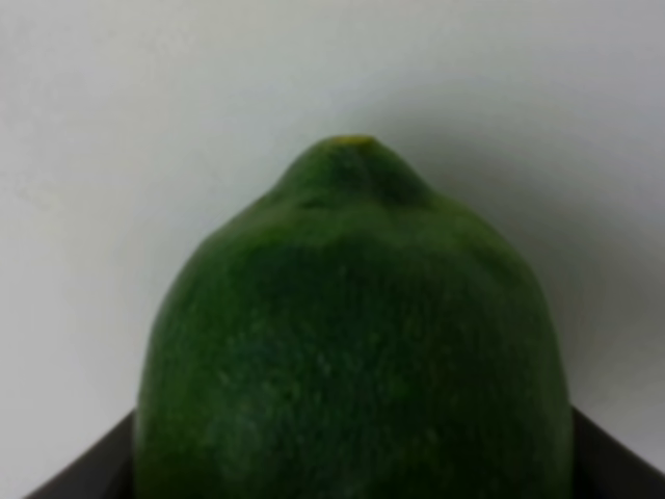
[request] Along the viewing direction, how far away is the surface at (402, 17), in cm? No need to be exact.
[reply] Approx. 12 centimetres.
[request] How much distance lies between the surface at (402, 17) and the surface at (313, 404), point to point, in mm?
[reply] Approx. 77 millimetres.
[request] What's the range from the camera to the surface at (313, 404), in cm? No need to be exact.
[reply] Approx. 7 centimetres.
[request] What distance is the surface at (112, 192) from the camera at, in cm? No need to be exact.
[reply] Approx. 14 centimetres.
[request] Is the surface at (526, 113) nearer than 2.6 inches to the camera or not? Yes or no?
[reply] No.
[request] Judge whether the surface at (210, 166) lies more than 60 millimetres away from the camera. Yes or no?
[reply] Yes.
